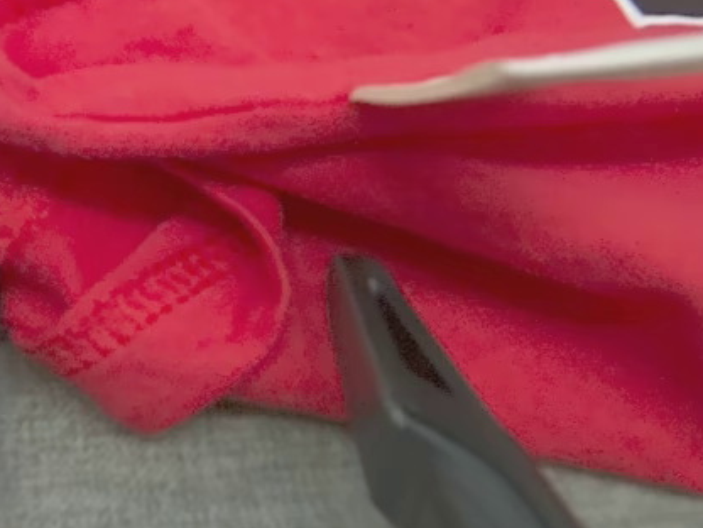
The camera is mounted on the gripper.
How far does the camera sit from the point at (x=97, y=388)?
About 96 mm.

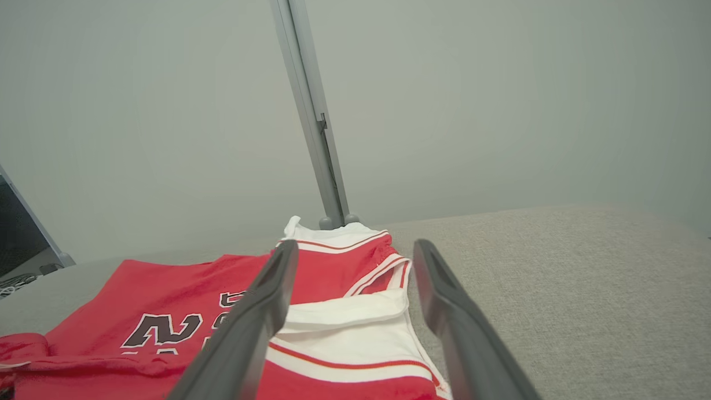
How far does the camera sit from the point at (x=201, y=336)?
About 251 mm.

